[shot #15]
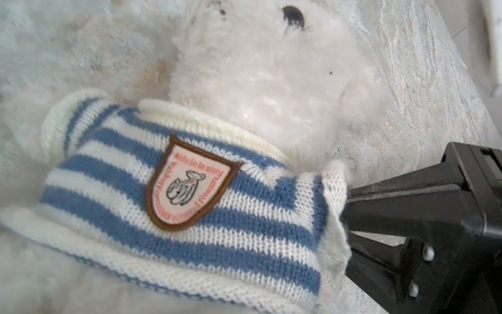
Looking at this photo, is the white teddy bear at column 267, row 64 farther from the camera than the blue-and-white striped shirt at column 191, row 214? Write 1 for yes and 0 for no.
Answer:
1
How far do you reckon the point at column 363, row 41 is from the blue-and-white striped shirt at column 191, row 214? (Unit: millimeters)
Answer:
376
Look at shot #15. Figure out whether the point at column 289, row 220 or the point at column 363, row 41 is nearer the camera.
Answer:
point at column 289, row 220
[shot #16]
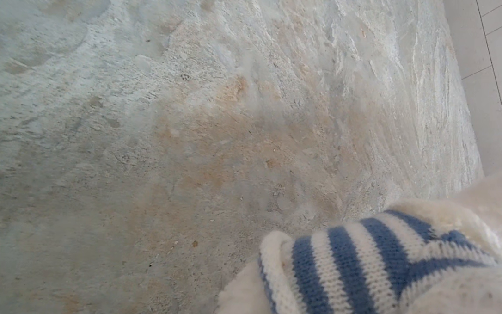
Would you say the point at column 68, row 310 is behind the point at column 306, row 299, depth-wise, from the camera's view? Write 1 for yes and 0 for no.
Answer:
1
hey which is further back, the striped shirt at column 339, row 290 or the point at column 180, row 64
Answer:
point at column 180, row 64
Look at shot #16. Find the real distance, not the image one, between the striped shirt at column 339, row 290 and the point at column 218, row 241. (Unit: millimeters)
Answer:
140
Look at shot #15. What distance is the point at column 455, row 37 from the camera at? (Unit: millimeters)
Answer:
602
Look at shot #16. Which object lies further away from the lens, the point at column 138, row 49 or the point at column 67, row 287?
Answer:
point at column 138, row 49
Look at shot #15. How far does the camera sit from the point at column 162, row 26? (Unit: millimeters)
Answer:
296
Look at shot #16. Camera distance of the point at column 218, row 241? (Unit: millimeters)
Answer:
215
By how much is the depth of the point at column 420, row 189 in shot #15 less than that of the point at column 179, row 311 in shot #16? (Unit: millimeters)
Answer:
71
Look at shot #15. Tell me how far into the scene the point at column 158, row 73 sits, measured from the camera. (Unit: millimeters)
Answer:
275
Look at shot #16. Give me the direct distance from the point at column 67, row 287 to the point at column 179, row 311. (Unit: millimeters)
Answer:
58
